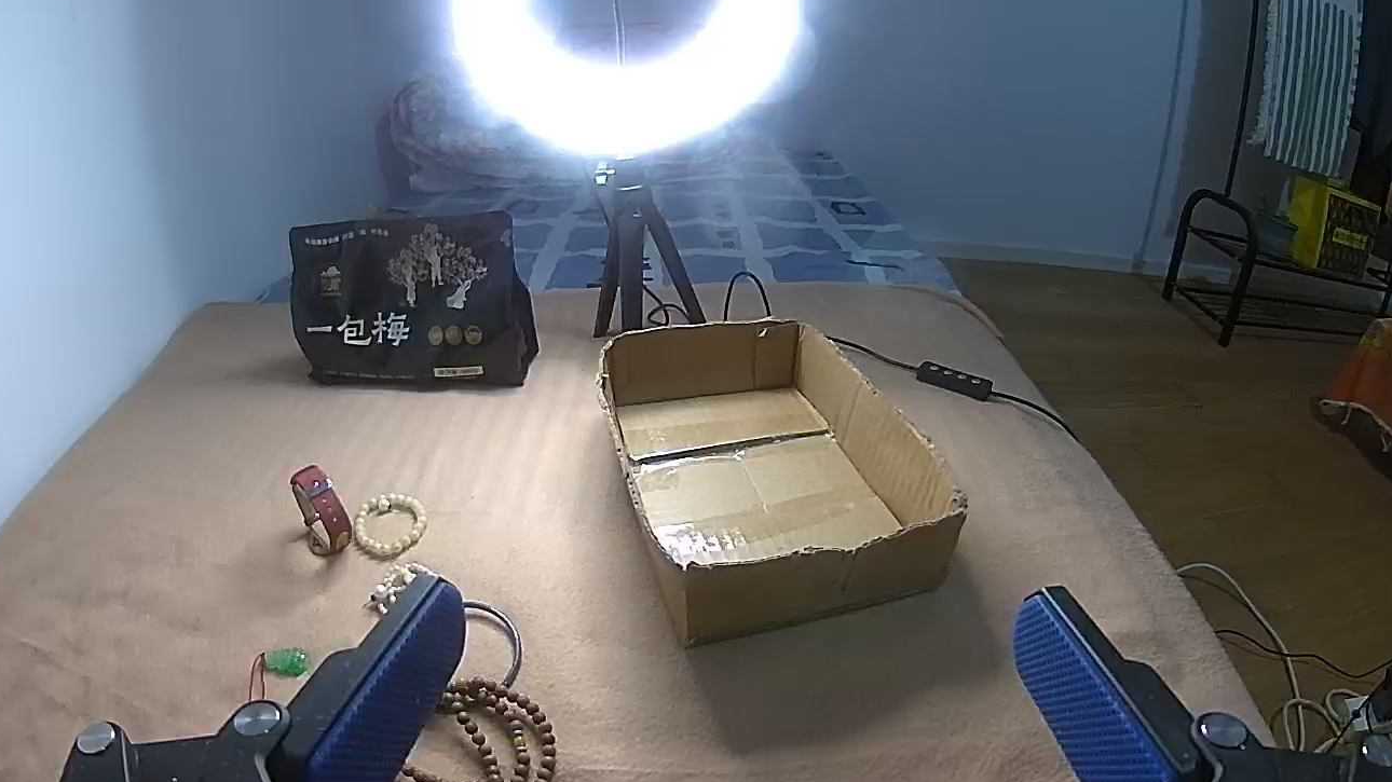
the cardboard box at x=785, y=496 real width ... 19.1 centimetres.
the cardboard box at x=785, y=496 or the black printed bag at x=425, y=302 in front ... The cardboard box.
